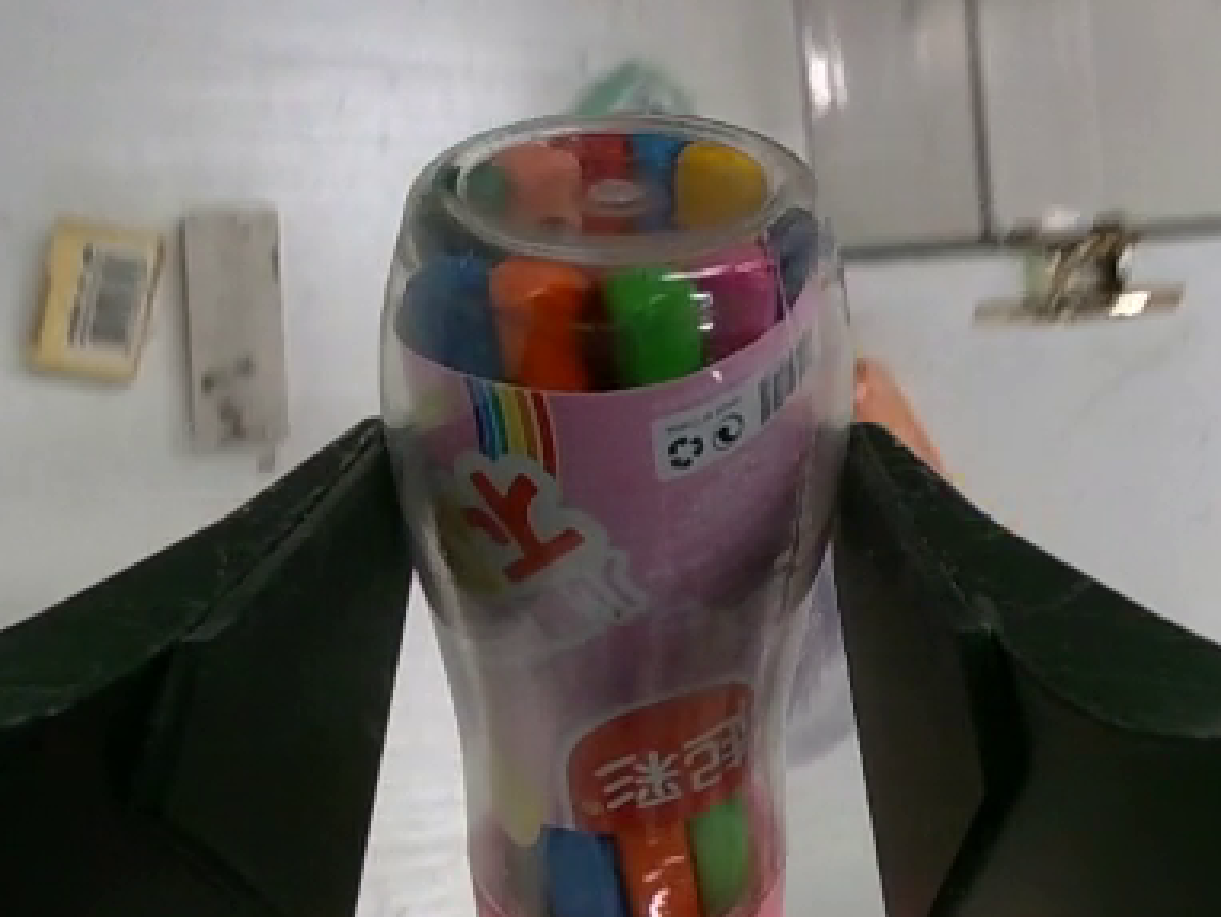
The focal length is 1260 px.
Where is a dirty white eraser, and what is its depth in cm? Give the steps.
Pixel: (228, 244)
Opposite edges: (229, 208), (241, 444)
Size in the image = √((241 − 229)² + (444 − 208)²) = 236 px
True size ≈ 5.3 cm
Depth = focal length × true size ÷ size in the image = 1260 × 5.3 ÷ 236 = 28.3 cm
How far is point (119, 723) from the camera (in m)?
0.070
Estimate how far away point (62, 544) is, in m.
0.276
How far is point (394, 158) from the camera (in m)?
0.306
